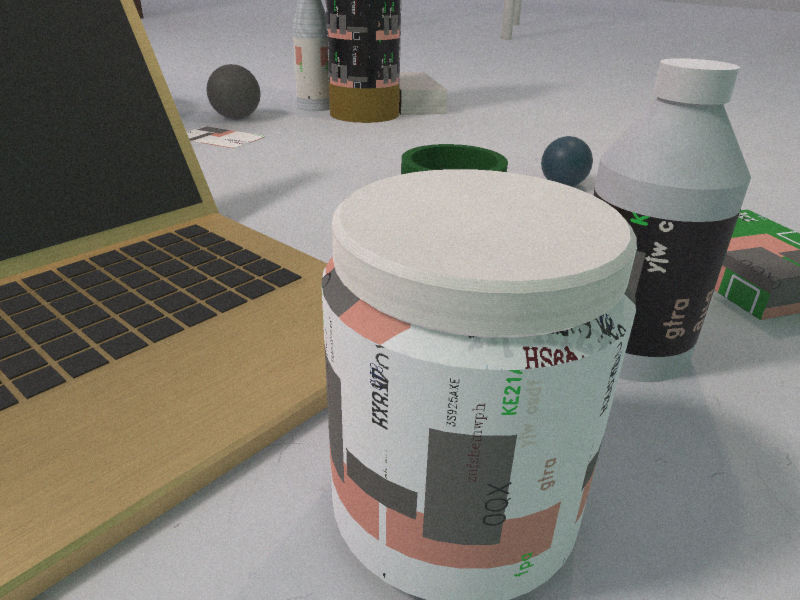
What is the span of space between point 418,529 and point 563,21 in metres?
2.124

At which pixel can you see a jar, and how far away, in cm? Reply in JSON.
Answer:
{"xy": [471, 374], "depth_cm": 13.5}

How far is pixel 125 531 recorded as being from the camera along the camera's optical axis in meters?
0.200

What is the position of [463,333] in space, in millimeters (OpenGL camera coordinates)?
(14, -8, -135)

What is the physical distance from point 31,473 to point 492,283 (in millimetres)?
186

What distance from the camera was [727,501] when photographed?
22.3 centimetres

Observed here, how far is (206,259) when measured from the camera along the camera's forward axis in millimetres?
360

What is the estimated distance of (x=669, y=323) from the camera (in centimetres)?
26.9

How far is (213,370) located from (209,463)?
0.185 ft

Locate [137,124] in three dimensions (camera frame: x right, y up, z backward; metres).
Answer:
(-0.176, 0.117, -0.395)

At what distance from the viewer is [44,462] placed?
0.711ft

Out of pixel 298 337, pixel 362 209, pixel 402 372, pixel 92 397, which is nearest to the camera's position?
pixel 402 372

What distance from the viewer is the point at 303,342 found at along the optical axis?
287mm

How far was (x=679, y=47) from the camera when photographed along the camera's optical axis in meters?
1.428

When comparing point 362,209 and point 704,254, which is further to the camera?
point 704,254

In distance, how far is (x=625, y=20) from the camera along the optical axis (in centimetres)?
205.4

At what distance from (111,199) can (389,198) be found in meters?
0.279

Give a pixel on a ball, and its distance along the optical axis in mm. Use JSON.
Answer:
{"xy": [233, 91], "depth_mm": 675}

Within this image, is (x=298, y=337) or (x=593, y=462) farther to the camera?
(x=298, y=337)
